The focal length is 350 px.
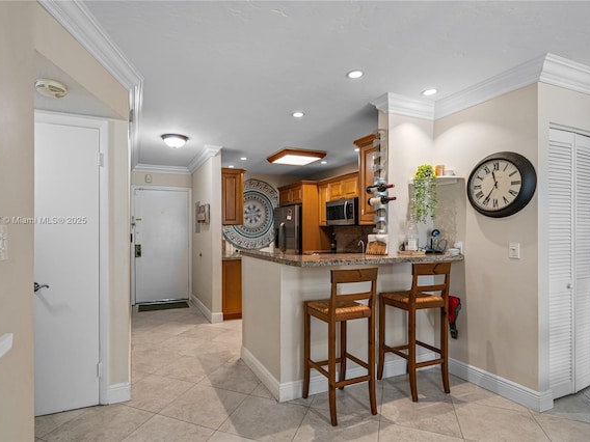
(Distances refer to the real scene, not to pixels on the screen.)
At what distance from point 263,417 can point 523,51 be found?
2.94 m

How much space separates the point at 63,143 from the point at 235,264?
290cm

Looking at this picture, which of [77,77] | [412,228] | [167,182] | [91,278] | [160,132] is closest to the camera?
[77,77]

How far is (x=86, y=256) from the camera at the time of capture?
94.7 inches

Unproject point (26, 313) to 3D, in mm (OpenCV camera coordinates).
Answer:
(-1090, 377, 1393)

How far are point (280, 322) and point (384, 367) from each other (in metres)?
1.07

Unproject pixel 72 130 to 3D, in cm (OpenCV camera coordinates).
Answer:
(-153, -62, 237)

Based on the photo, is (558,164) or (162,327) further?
(162,327)

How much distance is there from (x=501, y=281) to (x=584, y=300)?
2.24 feet

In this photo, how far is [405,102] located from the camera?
308 cm

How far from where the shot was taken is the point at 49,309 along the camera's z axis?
7.57 ft

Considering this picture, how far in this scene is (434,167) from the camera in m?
3.20

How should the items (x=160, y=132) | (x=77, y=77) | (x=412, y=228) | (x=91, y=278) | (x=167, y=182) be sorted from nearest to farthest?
(x=77, y=77), (x=91, y=278), (x=412, y=228), (x=160, y=132), (x=167, y=182)

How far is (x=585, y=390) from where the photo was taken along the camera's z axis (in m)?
2.75

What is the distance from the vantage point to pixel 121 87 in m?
2.45

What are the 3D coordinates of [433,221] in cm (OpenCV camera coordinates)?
(128, 0, 328)

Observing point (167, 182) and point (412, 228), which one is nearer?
point (412, 228)

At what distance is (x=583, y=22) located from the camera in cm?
200

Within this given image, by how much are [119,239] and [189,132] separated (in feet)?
6.13

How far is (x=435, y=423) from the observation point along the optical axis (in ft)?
7.45

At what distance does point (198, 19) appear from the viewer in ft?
6.22

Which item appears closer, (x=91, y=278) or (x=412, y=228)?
(x=91, y=278)

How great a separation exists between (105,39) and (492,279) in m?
3.14
